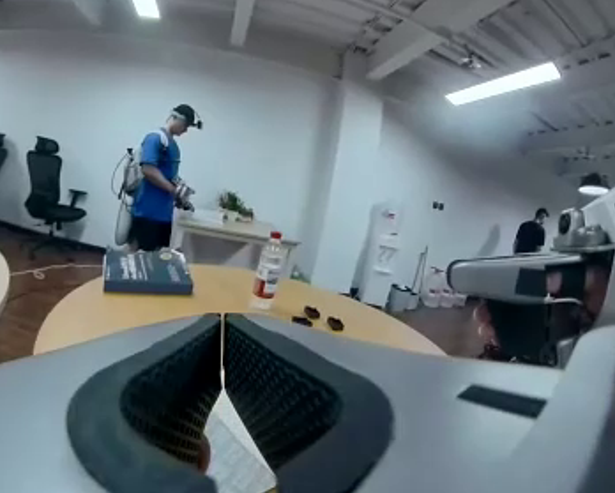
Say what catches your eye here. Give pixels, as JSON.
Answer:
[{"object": "book", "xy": [235, 451]}]

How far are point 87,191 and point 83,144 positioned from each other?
21.91 inches

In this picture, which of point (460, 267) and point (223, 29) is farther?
point (223, 29)

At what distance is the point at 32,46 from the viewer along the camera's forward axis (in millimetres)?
1434

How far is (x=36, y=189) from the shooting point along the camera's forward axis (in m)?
1.668

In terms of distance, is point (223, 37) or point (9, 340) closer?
point (9, 340)

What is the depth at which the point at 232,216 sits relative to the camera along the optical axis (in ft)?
8.307

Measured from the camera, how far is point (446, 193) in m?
3.965

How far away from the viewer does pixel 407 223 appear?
3.799 metres

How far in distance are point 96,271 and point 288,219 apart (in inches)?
86.29

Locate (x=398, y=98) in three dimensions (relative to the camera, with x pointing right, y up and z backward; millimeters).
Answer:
(1321, 1896, -3313)

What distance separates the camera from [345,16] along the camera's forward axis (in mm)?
2179

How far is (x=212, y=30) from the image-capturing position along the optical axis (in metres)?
2.229

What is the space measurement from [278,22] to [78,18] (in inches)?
96.01

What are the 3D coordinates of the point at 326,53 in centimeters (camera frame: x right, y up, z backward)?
(36.3, 230.4, -281.2)

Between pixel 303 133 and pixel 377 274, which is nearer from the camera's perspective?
pixel 303 133

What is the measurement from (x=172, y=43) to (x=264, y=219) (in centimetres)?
232.5

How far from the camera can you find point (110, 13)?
66.86 inches
